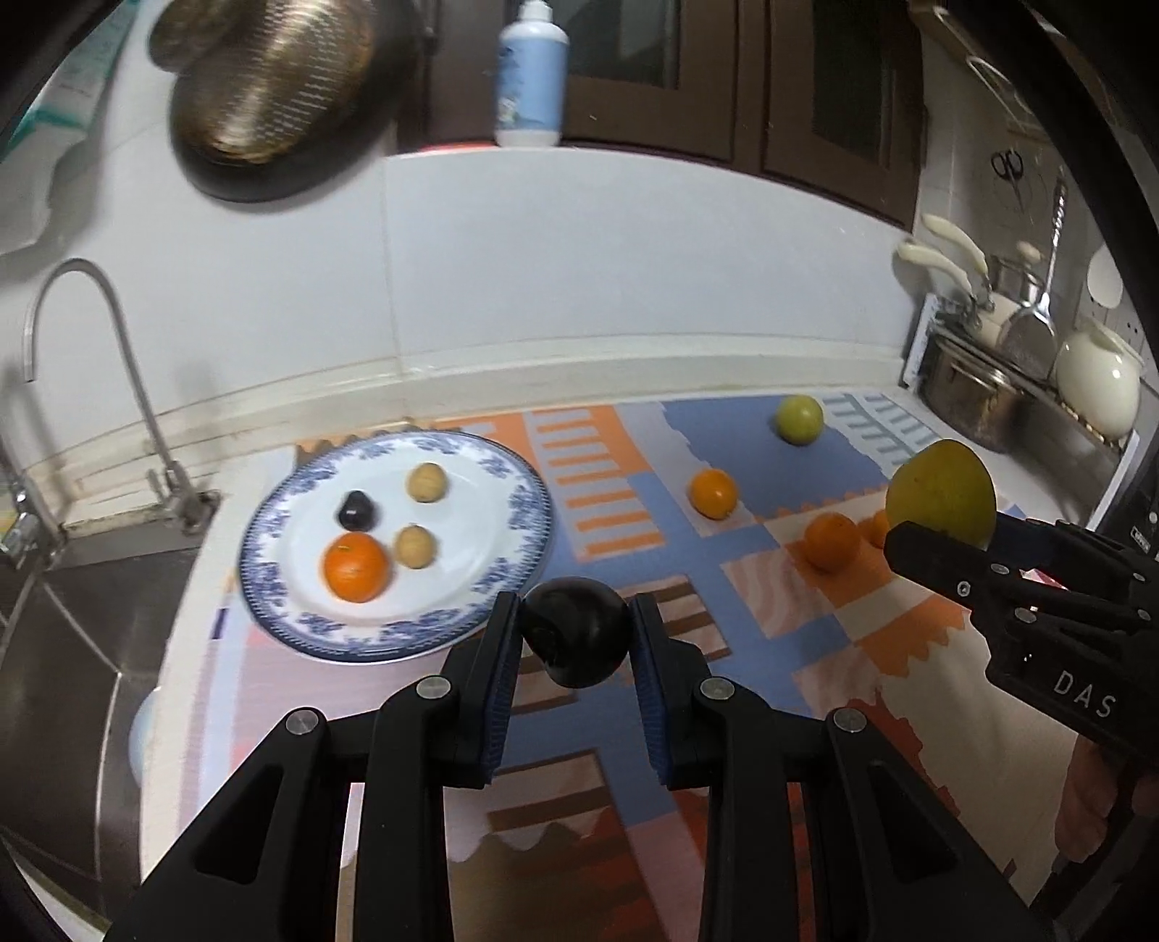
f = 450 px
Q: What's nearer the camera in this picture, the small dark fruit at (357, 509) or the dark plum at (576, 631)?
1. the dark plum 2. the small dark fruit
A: 1. the dark plum
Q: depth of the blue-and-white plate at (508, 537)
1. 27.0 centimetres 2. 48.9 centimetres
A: 1. 27.0 centimetres
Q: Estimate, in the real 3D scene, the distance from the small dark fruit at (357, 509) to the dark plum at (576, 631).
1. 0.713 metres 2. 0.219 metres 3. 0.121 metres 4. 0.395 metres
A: 2. 0.219 metres
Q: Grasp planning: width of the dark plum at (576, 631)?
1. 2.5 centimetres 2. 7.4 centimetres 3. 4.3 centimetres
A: 1. 2.5 centimetres
